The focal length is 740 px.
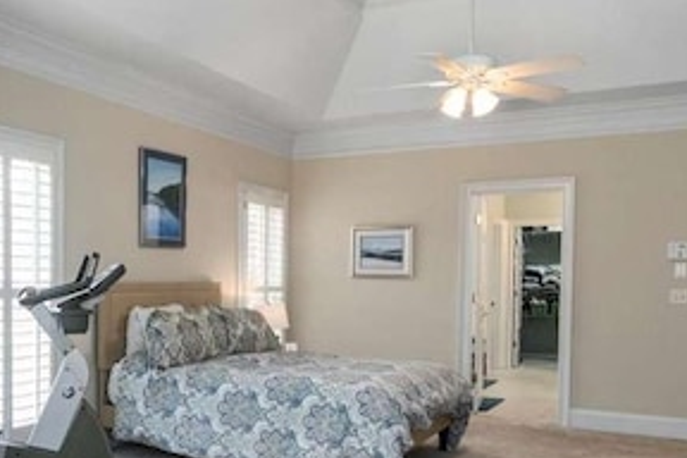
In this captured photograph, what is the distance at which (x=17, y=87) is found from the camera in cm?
458

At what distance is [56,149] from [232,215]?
85.8 inches

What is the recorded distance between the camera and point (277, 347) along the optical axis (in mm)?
6044

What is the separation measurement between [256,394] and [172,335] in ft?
2.71

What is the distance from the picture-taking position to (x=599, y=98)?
6.57m

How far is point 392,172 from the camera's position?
7543 mm

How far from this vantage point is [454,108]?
4695mm

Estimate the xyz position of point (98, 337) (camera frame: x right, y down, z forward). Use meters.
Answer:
(-1.73, 0.77, 5.04)

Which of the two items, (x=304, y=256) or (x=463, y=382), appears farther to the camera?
(x=304, y=256)

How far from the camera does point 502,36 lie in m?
6.04

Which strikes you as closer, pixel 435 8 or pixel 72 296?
pixel 72 296

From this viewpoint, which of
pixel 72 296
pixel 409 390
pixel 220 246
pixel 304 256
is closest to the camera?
pixel 72 296

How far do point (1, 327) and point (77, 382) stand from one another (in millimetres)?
1126

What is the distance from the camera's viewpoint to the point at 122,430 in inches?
191

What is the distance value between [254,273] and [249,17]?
2.60 metres

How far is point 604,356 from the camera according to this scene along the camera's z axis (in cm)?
670

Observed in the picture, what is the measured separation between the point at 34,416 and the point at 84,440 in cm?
120

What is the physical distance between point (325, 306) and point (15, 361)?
379cm

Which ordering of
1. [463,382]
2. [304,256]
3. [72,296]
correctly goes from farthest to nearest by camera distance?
1. [304,256]
2. [463,382]
3. [72,296]

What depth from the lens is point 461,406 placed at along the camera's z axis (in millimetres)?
5382

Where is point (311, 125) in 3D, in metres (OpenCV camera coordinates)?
(-0.34, -0.97, 7.29)

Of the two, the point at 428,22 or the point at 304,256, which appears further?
the point at 304,256

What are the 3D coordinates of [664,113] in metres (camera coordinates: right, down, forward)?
(2.57, -0.90, 6.68)
